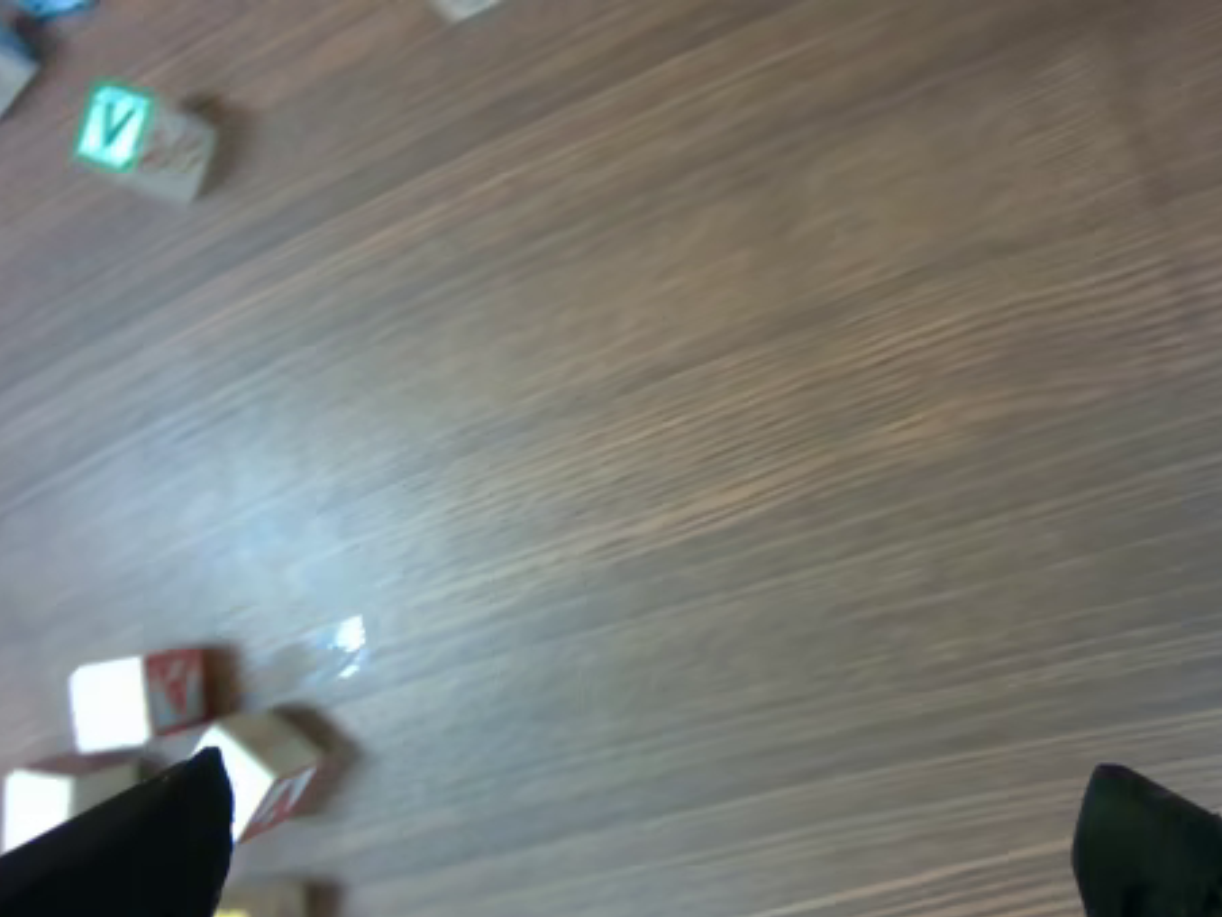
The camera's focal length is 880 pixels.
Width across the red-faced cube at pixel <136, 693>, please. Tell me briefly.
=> 1.1 in wide.
